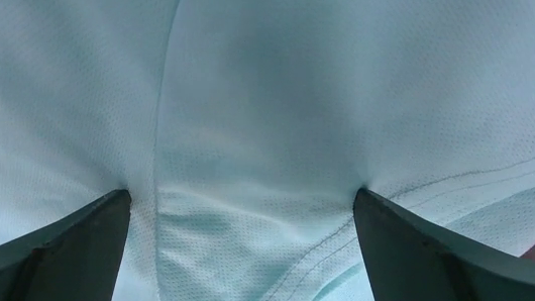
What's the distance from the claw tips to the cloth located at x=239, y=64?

Approximately 5.5 cm.

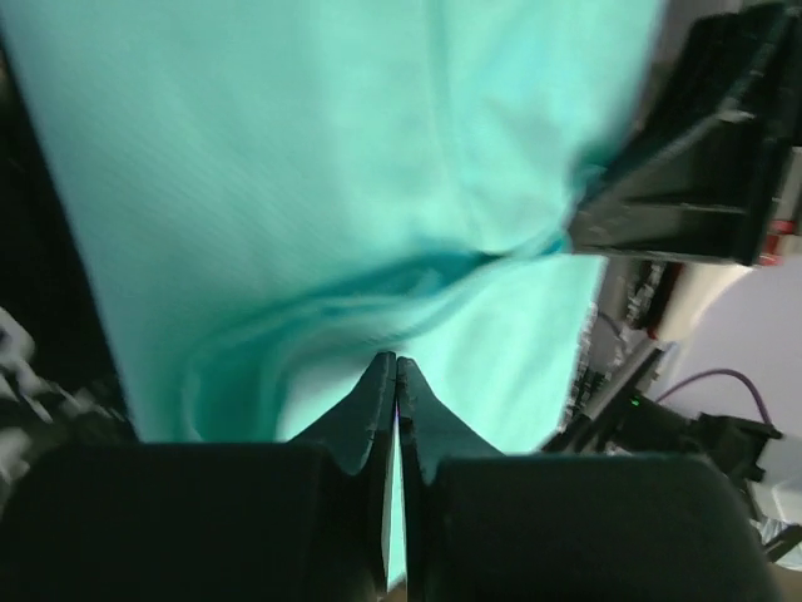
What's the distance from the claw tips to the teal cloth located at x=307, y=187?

Approximately 6.0 cm.

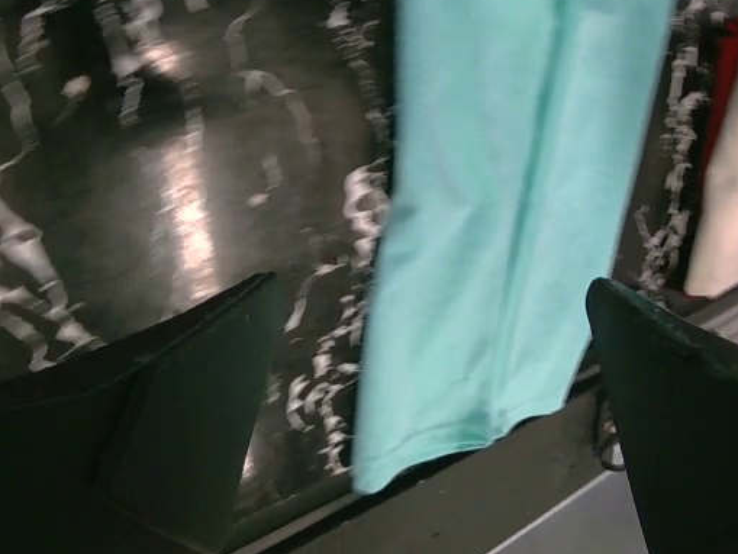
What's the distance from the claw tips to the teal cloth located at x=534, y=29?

Approximately 24.2 cm.

